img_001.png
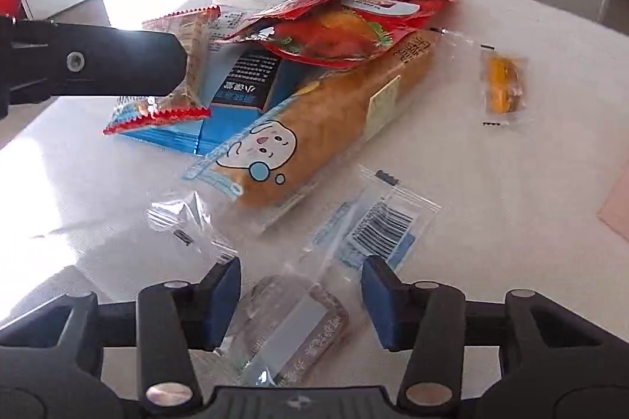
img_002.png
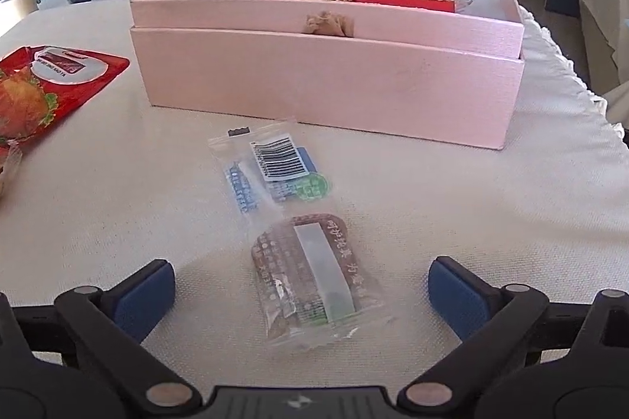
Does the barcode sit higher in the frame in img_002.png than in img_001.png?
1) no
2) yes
2)
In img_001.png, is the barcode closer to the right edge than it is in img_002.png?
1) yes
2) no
1)
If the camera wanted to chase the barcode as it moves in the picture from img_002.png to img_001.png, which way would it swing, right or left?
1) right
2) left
1)
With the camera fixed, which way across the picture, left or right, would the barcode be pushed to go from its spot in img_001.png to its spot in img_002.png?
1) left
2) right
1)
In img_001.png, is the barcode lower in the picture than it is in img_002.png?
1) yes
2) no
1)
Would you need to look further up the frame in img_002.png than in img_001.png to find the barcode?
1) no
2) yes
2)
